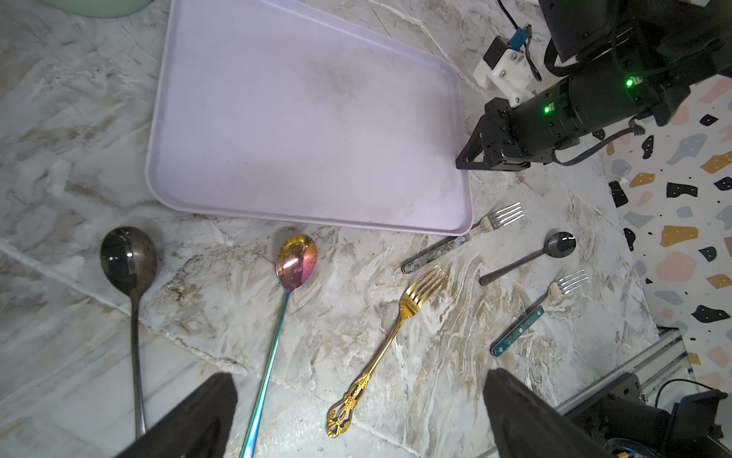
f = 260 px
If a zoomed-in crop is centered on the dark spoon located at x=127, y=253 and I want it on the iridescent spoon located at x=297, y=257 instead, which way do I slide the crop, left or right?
Right.

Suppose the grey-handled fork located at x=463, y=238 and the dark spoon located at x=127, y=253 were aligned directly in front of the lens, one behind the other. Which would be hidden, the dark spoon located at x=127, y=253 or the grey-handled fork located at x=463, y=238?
The grey-handled fork.

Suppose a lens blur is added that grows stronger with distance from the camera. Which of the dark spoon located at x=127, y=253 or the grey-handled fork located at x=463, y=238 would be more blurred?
The grey-handled fork.

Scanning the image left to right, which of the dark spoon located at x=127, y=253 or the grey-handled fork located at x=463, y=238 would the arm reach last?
The grey-handled fork.

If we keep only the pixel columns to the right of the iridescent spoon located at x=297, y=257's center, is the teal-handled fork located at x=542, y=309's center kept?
Yes.

